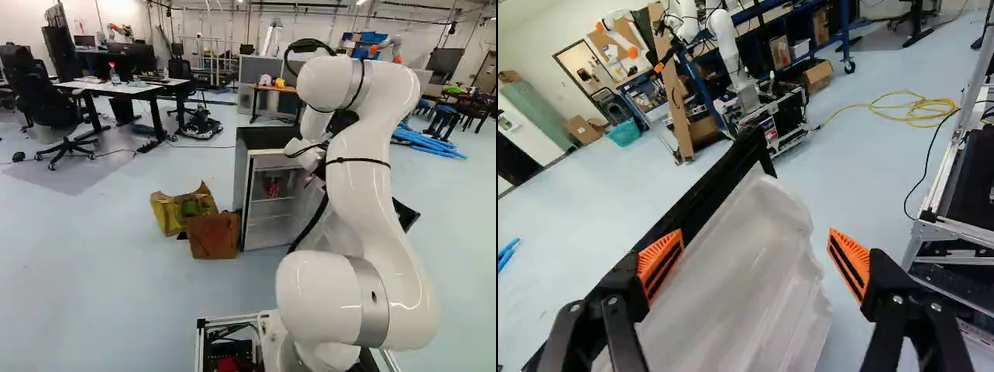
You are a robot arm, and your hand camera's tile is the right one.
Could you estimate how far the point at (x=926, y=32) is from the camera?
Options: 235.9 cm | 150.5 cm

235.9 cm

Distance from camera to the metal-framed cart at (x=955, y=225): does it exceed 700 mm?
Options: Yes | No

No

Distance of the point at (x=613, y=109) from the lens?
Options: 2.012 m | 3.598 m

3.598 m

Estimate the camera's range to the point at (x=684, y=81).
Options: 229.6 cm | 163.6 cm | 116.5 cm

229.6 cm

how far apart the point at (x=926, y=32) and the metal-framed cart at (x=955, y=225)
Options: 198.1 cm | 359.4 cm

359.4 cm

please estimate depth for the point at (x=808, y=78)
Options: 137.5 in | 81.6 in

81.6 in

